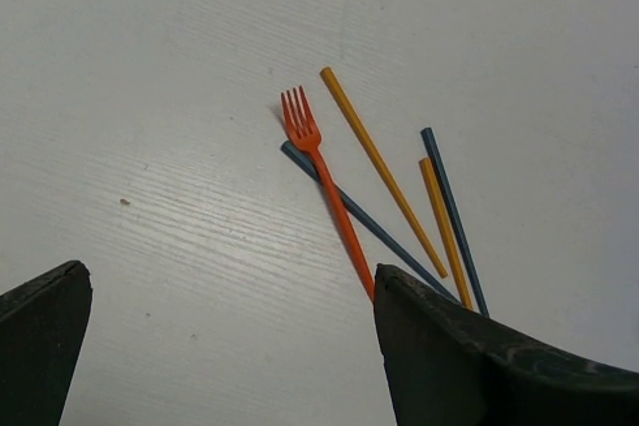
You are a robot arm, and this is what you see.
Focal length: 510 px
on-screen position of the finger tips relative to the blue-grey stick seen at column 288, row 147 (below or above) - below
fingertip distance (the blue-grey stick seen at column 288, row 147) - 25 centimetres
